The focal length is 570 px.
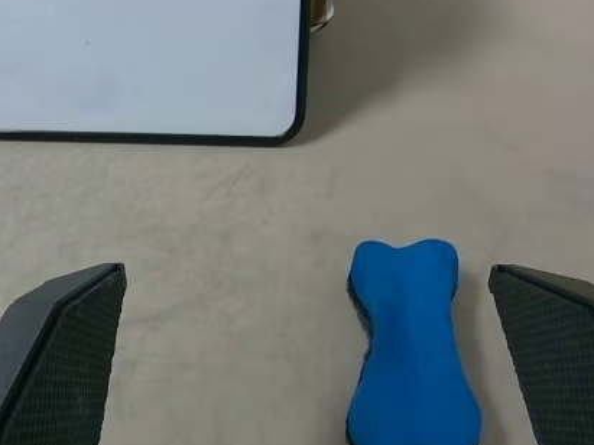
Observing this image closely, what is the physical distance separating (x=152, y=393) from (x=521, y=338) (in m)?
0.109

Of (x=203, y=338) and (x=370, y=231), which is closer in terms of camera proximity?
(x=203, y=338)

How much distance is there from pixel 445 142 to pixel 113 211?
14.0 centimetres

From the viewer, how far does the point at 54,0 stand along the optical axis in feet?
0.678

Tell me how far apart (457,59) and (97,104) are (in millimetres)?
176

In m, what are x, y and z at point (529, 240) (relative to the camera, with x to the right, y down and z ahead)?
(0.083, 0.007, 0.213)

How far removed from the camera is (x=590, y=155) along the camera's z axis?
24.8cm

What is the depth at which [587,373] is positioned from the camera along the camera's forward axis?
0.257 ft

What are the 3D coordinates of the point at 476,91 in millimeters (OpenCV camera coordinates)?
(83, -61, 273)

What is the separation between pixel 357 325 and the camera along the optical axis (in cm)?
18.5

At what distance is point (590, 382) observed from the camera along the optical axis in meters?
0.078

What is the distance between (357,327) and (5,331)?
0.427ft

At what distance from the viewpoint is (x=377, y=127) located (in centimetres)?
25.2

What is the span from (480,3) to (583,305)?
292 millimetres

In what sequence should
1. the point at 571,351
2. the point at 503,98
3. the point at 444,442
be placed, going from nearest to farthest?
the point at 571,351
the point at 444,442
the point at 503,98

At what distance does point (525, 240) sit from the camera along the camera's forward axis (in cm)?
21.3

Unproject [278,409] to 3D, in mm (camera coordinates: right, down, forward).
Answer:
(-6, 54, 164)

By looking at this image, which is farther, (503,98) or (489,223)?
(503,98)

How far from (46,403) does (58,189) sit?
168 millimetres

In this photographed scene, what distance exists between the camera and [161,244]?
202mm

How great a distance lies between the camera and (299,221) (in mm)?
213

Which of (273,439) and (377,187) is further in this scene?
(377,187)

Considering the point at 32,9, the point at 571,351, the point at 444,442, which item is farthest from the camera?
the point at 32,9
